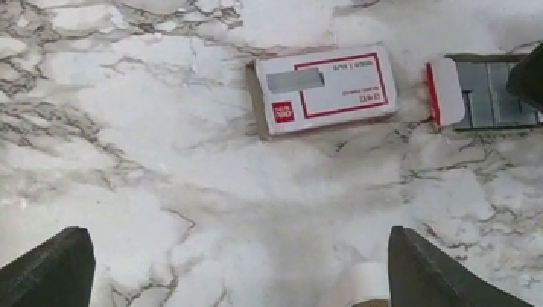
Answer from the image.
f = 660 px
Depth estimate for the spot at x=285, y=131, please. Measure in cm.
31
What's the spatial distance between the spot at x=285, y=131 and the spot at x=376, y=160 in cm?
5
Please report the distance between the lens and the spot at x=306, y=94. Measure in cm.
32
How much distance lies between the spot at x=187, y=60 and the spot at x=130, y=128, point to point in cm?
4
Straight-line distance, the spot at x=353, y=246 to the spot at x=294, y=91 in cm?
8
